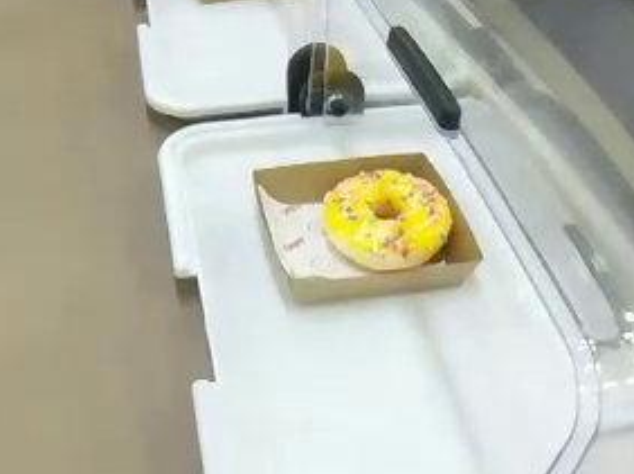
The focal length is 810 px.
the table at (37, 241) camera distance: 61.1 cm
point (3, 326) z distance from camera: 54.2 cm
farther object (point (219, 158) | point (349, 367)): Point (219, 158)
